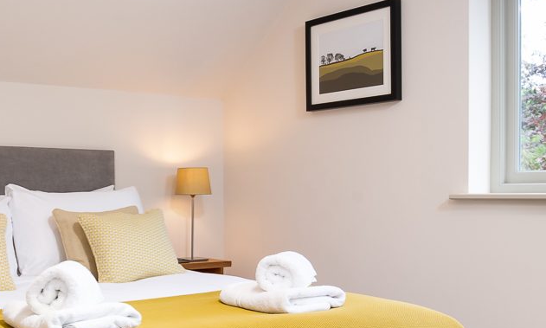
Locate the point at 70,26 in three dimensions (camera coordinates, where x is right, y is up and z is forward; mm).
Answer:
(-1028, 694, 3611)

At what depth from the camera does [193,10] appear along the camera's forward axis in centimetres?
391

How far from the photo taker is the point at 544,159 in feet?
10.6

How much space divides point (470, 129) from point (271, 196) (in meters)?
1.34

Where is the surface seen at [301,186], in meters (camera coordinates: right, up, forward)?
(0.15, -0.13, 4.03)

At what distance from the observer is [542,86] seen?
3.25 metres

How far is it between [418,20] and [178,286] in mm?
1666

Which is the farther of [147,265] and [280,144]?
[280,144]

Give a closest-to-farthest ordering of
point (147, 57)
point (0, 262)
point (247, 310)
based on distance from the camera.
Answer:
point (247, 310) → point (0, 262) → point (147, 57)

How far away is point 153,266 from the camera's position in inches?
123

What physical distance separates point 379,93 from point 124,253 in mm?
1457

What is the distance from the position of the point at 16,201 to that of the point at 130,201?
59cm

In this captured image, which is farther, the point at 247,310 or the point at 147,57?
the point at 147,57

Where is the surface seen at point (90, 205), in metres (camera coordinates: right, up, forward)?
(-0.89, -0.20, 3.43)

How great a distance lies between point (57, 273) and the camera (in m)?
1.88

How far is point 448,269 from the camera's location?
3329 millimetres

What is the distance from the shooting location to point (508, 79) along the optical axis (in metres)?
3.35

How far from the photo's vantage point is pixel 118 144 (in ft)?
13.6

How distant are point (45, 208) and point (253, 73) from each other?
1.63 metres

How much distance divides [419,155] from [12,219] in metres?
1.91

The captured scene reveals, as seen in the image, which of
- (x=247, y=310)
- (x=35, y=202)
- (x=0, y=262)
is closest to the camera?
(x=247, y=310)

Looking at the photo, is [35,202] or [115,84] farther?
[115,84]

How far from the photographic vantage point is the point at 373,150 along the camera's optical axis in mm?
3642
